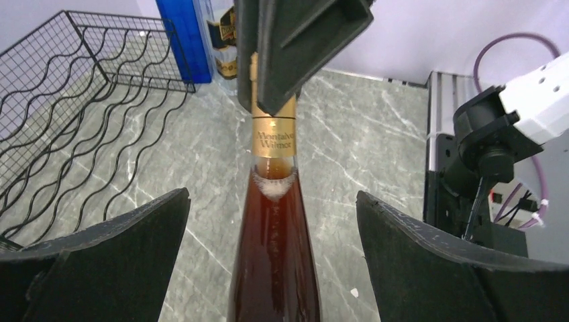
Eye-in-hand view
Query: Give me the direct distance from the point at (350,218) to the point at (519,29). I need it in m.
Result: Straight line: 0.465 m.
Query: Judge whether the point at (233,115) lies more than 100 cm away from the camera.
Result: nope
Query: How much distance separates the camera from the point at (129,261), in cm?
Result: Somewhere near 9.2 cm.
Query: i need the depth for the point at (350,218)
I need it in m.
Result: The camera is 0.404 m from the point at (350,218).
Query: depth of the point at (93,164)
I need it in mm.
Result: Estimated at 454 mm.
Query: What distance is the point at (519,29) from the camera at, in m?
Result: Around 0.509 m.
